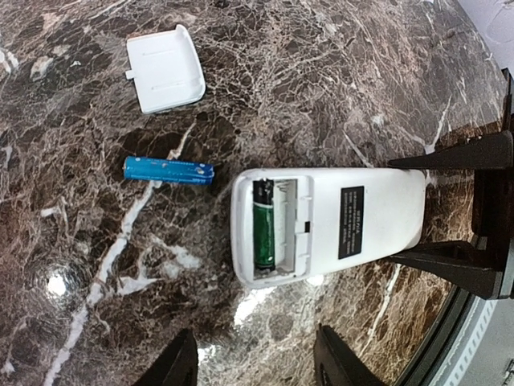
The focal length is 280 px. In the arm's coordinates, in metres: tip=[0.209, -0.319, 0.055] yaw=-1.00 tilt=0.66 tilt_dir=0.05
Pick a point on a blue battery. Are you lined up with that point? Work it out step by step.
Blue battery: pixel (140, 168)
Going straight down, the gripper lands at: (226, 310)
Gap right in the picture ≈ -0.042 m
Gap up in the picture ≈ 0.070 m
Picture right, in the arm's axes = (cos(yaw), sin(yaw)) = (cos(-1.00), sin(-1.00)) = (0.540, -0.841)
Picture up, in the arm's axes = (-sin(yaw), cos(yaw)) = (0.841, 0.540)
Move = gap right × picture right + gap up × picture up = -0.042 × (0.540, -0.841) + 0.070 × (0.841, 0.540) = (0.036, 0.073) m
Target = tip + move = (0.209, -0.319) + (0.036, 0.073) = (0.245, -0.246) m
Distance to move = √(0.036² + 0.073²) = 0.081 m
Lined up (within 0.02 m)? 0.081 ≥ 0.02, so no
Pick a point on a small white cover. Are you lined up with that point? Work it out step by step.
Small white cover: pixel (166, 74)
Going straight down, the gripper lands at: (226, 310)
Gap right in the picture ≈ -0.033 m
Gap up in the picture ≈ 0.125 m
Picture right, in the arm's axes = (cos(yaw), sin(yaw)) = (cos(-1.00), sin(-1.00)) = (0.540, -0.841)
Picture up, in the arm's axes = (-sin(yaw), cos(yaw)) = (0.841, 0.540)
Move = gap right × picture right + gap up × picture up = -0.033 × (0.540, -0.841) + 0.125 × (0.841, 0.540) = (0.087, 0.095) m
Target = tip + move = (0.209, -0.319) + (0.087, 0.095) = (0.296, -0.224) m
Distance to move = √(0.087² + 0.095²) = 0.129 m
Lined up (within 0.02 m)? 0.129 ≥ 0.02, so no
